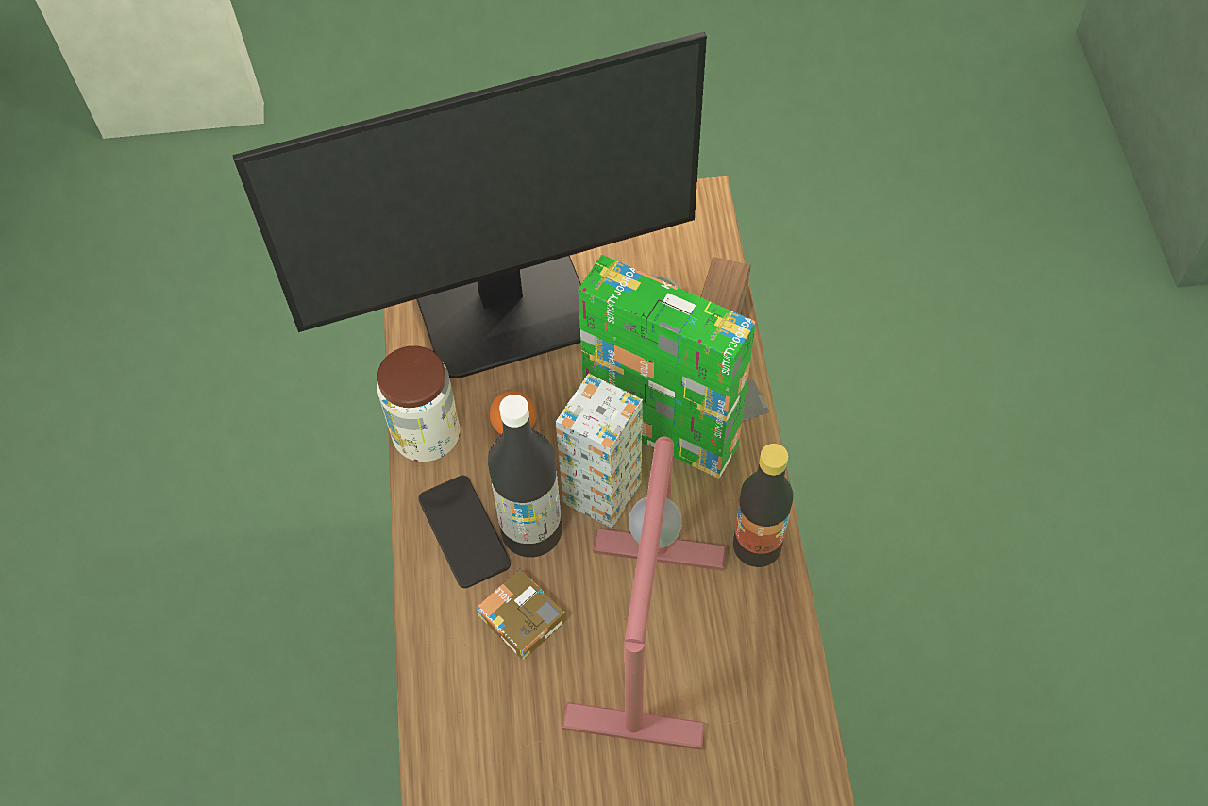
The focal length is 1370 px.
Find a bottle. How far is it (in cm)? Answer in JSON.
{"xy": [763, 510], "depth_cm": 155.0}
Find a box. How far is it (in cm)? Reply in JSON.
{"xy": [669, 360], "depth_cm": 156.5}
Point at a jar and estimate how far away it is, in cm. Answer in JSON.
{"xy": [418, 403], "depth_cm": 163.5}
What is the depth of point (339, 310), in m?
1.744
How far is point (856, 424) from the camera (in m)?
2.562
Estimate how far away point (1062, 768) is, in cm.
223.0
